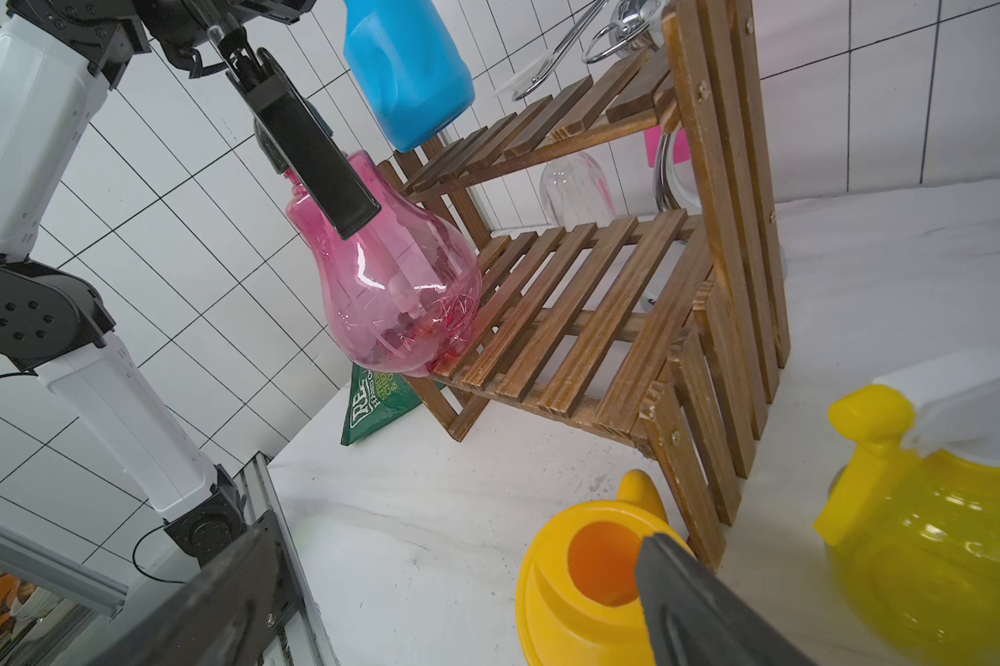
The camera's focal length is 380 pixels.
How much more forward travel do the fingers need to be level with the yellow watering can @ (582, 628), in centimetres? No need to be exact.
4 cm more.

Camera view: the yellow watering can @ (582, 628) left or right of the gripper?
I'd say right.

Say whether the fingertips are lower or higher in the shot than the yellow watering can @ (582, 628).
The fingertips are higher in the shot.

